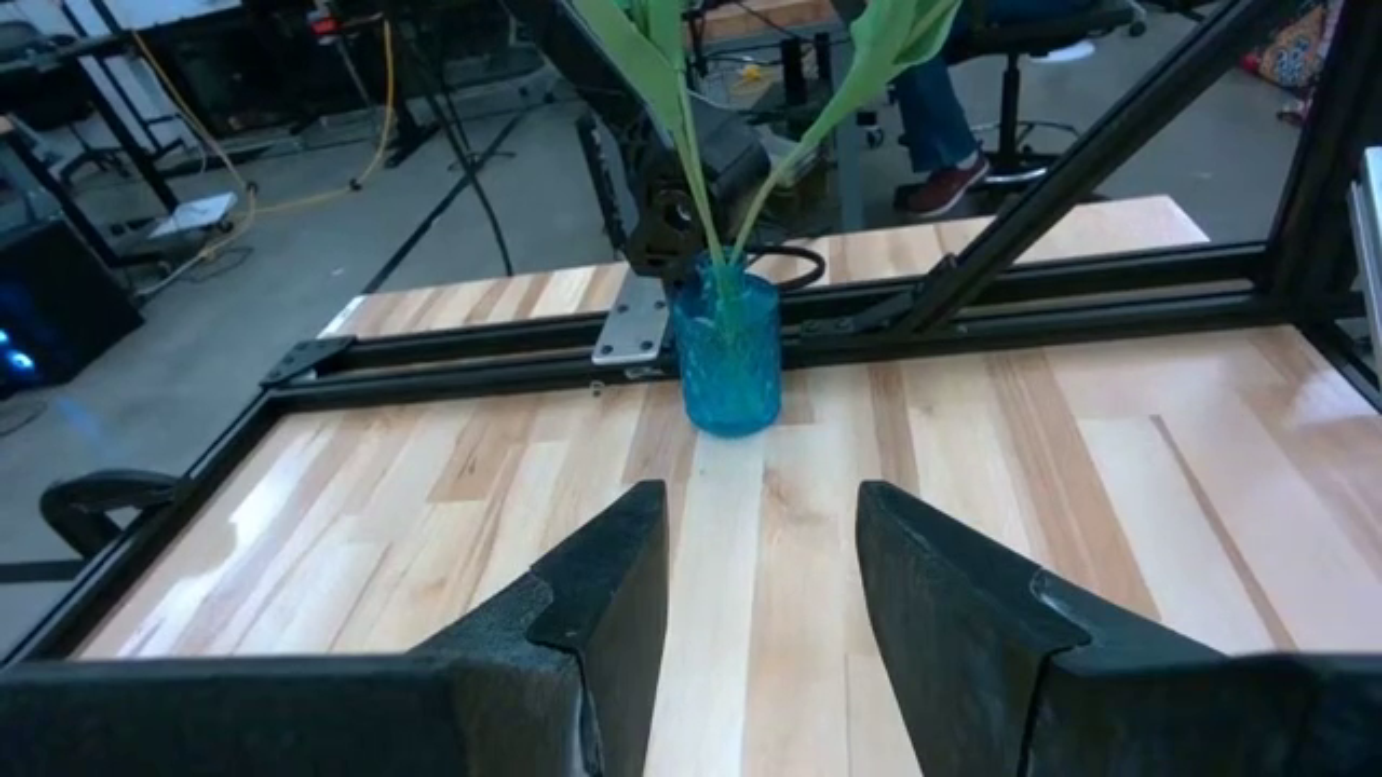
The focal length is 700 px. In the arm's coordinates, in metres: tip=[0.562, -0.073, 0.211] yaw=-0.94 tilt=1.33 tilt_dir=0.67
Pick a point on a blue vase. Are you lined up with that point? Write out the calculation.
Blue vase: pixel (728, 359)
Going straight down, the gripper lands: below the image
Gap right in the image: about -0.018 m
Gap up in the image: about 0.276 m
Image right, in the arm's axes = (cos(yaw), sin(yaw)) = (cos(-0.94), sin(-0.94)) = (0.590, -0.808)
Image up, in the arm's axes = (-sin(yaw), cos(yaw)) = (0.808, 0.590)
Move = gap right * image right + gap up * image up = -0.018 * (0.590, -0.808) + 0.276 * (0.808, 0.590) = (0.212, 0.177) m
New position = tip + move = (0.562, -0.073) + (0.212, 0.177) = (0.774, 0.104) m
Length of the move = sqrt(0.212^2 + 0.177^2) = 0.276 m
Lined up (within 0.02 m)? 0.276 >= 0.02, so no
